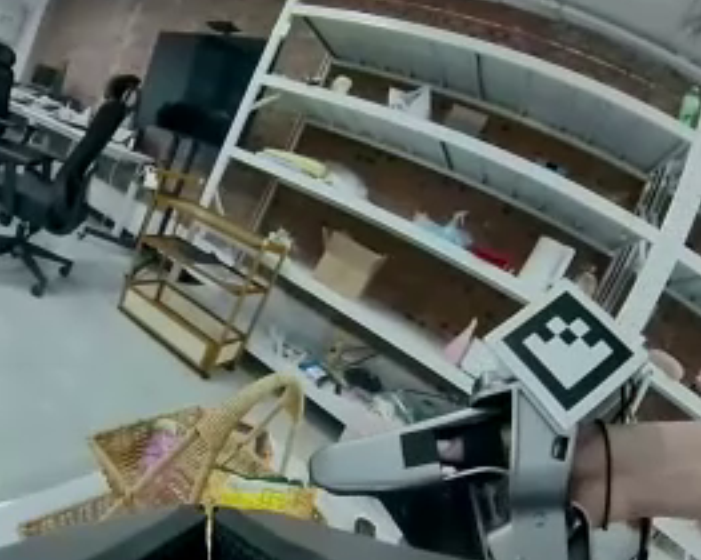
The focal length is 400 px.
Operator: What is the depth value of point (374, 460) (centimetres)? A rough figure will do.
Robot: 22 centimetres or so.
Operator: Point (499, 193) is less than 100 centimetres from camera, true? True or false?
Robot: False
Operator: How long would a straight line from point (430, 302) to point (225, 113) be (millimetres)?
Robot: They're about 1626 millimetres apart.
